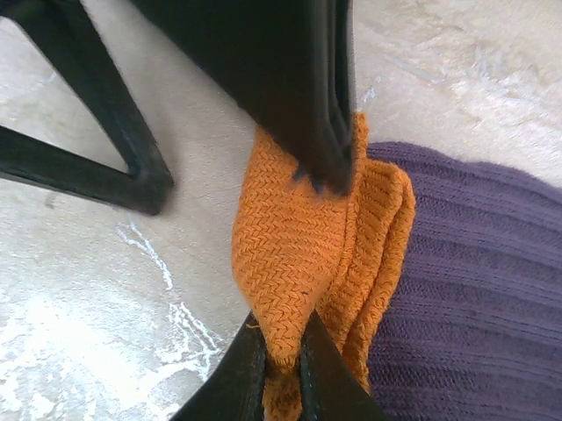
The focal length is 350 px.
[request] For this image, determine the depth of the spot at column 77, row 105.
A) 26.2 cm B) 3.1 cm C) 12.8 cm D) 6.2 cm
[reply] C
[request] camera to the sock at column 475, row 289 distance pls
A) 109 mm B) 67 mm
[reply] A
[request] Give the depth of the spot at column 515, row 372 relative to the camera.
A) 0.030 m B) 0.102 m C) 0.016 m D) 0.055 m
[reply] B
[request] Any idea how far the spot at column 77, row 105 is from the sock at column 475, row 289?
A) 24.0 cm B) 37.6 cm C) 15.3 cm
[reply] C
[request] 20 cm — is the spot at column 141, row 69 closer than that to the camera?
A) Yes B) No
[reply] A
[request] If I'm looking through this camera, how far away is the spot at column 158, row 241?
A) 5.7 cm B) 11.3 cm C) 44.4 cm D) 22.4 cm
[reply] B
